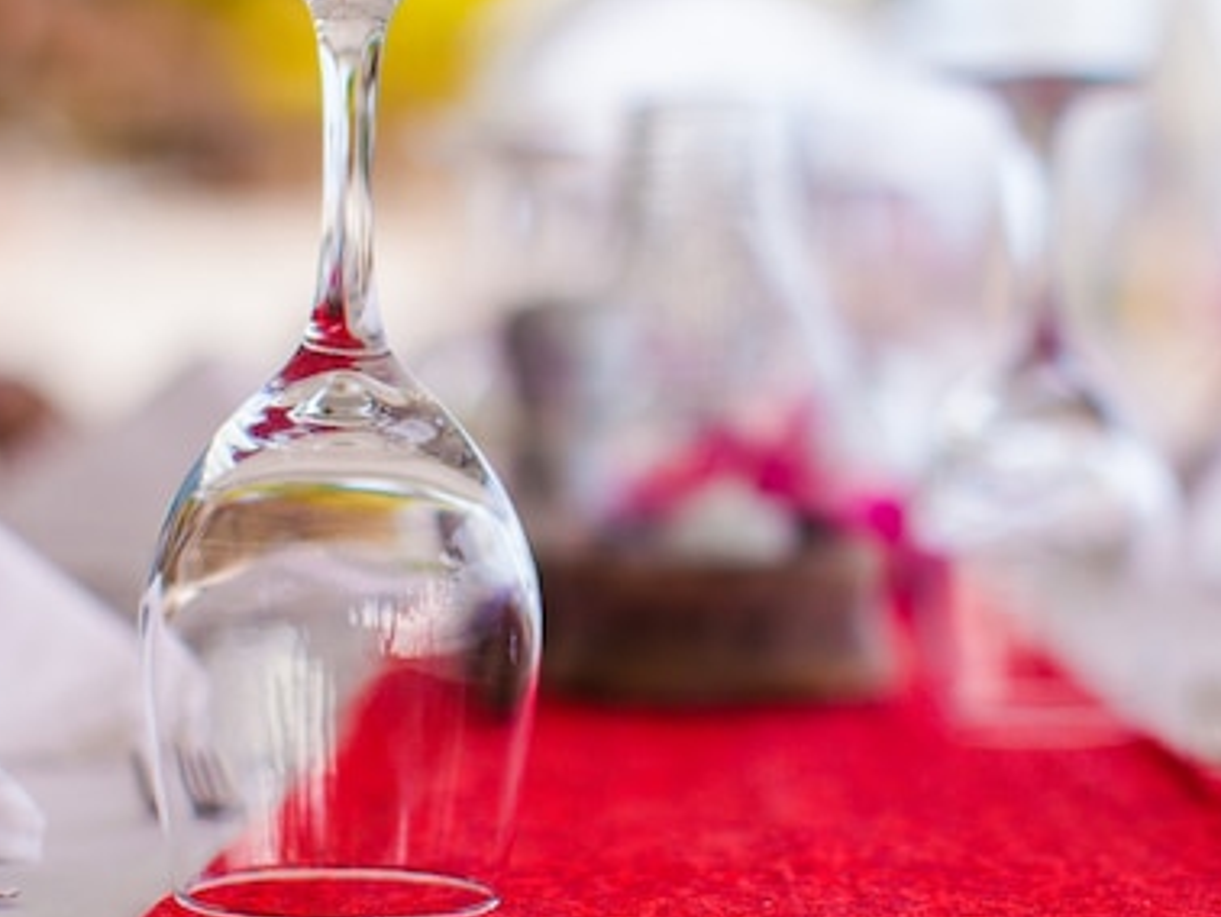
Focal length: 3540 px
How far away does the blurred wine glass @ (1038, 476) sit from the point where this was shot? Approximately 100.8 centimetres.
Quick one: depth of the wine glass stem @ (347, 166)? Approximately 67.8 centimetres.
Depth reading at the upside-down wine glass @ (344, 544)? Approximately 68.4 centimetres.
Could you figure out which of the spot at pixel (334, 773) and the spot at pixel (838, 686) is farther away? The spot at pixel (838, 686).
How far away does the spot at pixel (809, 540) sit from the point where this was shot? Approximately 105.4 centimetres.
